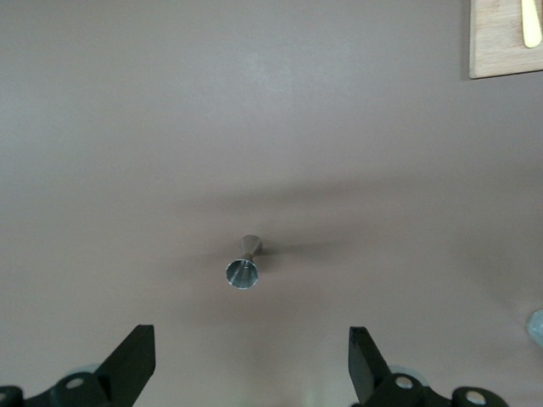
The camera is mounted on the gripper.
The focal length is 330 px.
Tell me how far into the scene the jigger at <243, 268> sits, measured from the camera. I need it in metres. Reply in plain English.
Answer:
The jigger at <243, 268> is at a depth of 0.485 m.
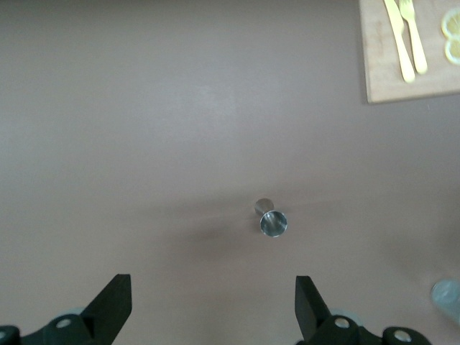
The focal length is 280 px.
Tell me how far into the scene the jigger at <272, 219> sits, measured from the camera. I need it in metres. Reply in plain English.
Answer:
The jigger at <272, 219> is at a depth of 0.501 m.
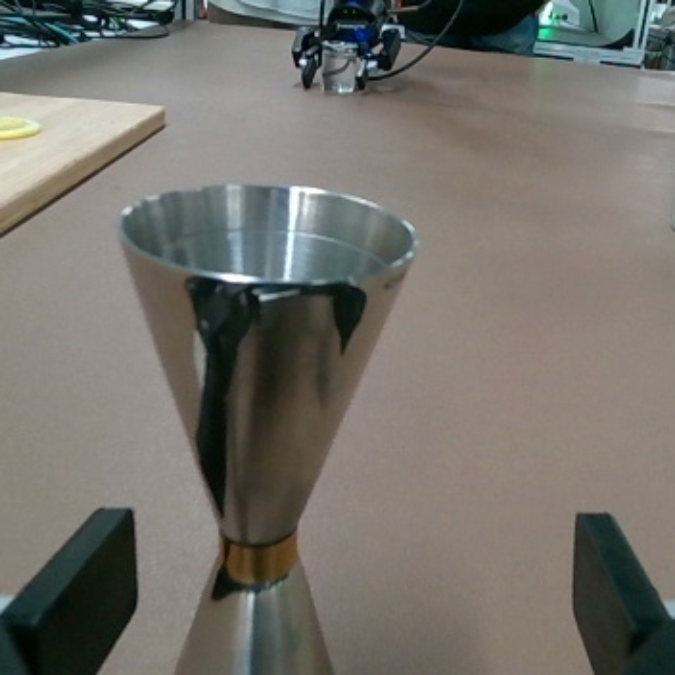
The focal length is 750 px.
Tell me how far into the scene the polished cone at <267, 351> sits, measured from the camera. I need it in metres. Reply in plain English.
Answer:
The polished cone at <267, 351> is at a depth of 0.105 m.
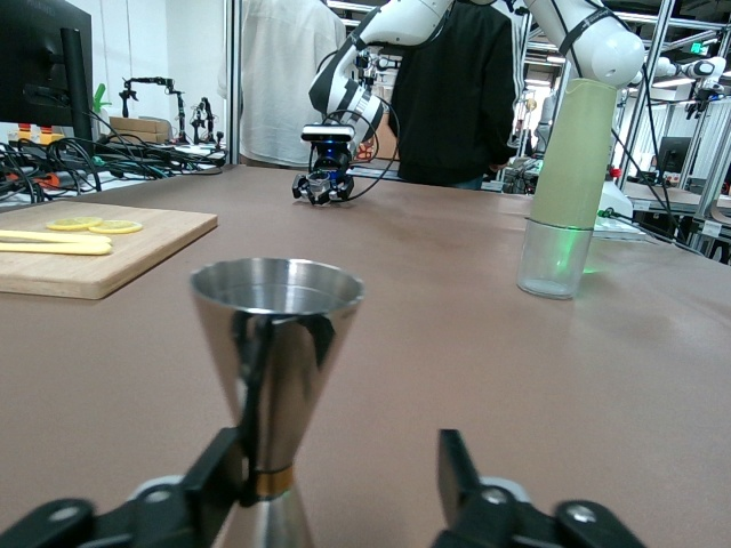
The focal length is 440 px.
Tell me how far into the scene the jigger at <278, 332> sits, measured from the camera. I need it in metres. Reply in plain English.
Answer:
The jigger at <278, 332> is at a depth of 0.105 m.
